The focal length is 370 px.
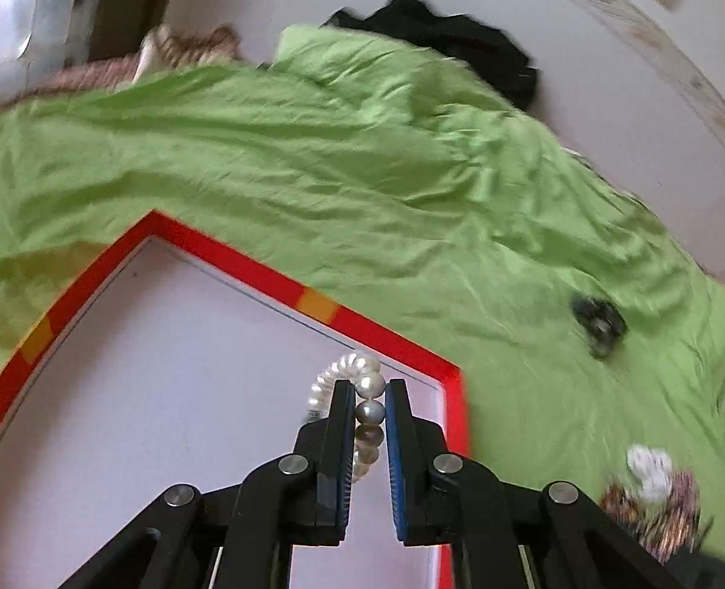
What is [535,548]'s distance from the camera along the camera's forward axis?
60 millimetres

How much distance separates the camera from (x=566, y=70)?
0.614m

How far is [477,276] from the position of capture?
43.5 centimetres

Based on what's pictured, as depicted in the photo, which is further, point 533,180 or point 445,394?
point 533,180

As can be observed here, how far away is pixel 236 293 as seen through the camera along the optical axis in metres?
0.254

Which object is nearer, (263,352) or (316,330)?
(263,352)

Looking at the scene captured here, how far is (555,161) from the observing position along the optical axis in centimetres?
51.0

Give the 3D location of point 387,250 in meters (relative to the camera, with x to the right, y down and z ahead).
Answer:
(0.026, -0.046, 0.389)

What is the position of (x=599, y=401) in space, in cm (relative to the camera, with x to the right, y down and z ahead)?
(29.6, 13.5, 38.5)

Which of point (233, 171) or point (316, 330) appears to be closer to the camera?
point (316, 330)

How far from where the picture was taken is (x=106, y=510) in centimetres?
12.6

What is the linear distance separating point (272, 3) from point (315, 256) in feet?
2.624

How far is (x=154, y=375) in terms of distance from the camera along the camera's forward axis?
0.186 meters

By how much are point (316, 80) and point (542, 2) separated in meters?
0.540

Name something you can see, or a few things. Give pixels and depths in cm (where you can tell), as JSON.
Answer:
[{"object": "crumpled green cloth", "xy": [314, 163], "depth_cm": 41.6}, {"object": "red-rimmed tray", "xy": [229, 259], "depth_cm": 24.8}, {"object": "pearl strand", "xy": [341, 368]}]

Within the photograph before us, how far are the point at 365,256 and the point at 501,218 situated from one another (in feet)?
0.896

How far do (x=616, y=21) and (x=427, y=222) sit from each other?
69.1cm

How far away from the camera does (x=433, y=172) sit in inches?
19.37
